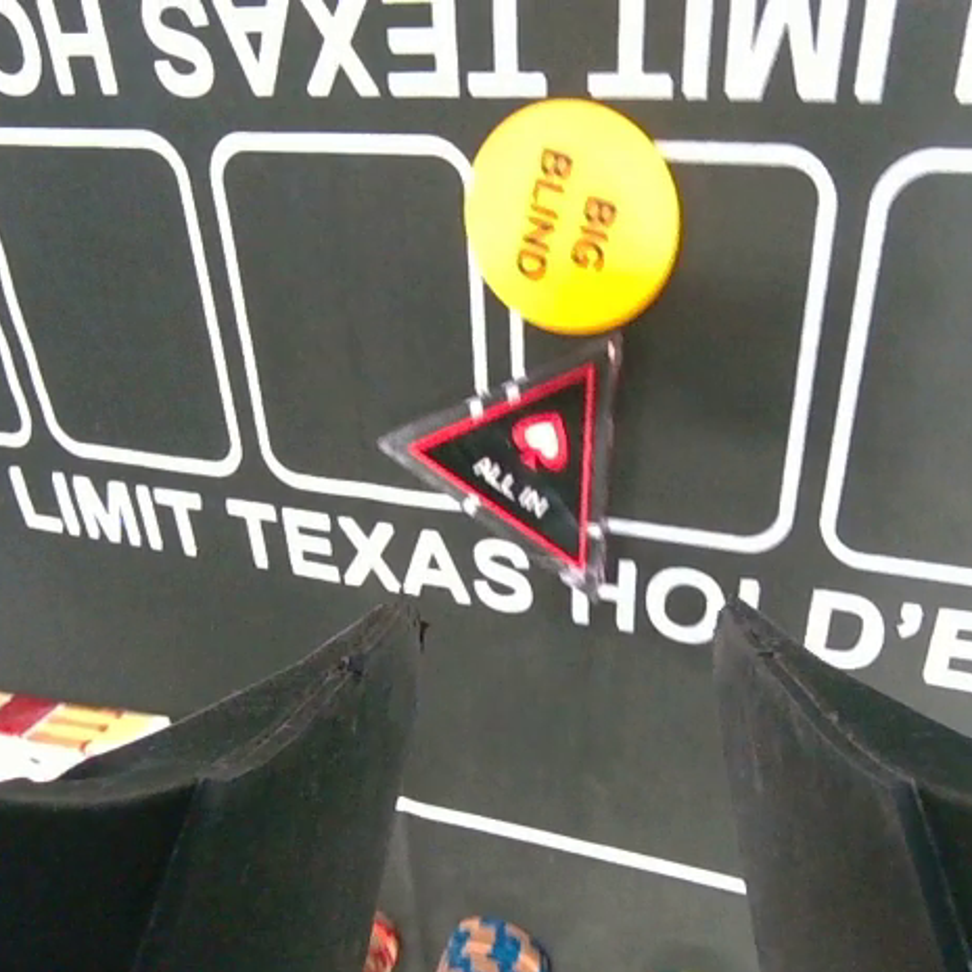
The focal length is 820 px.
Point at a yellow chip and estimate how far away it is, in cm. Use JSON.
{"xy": [573, 214], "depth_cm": 18.1}
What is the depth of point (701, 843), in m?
0.261
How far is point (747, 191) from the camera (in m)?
0.171
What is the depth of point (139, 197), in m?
0.213
